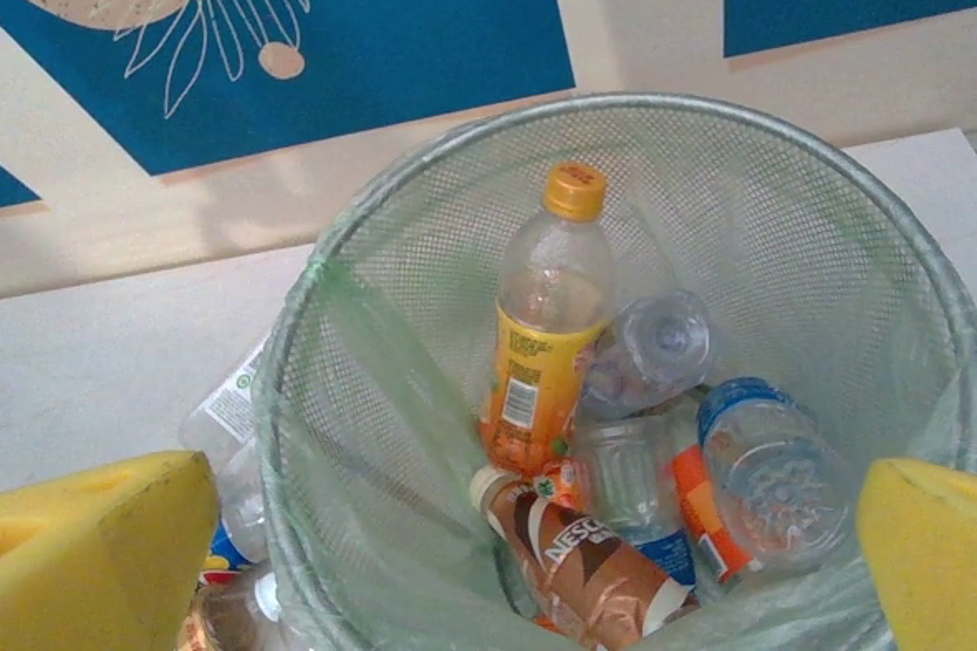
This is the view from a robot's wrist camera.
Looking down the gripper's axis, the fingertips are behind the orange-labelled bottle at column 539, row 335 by 8.8 inches.
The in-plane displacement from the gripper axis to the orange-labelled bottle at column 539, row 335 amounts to 0.1 inches right and 4.9 inches down.
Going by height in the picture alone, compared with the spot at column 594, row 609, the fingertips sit higher.
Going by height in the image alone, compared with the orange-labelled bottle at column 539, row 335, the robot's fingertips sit lower.
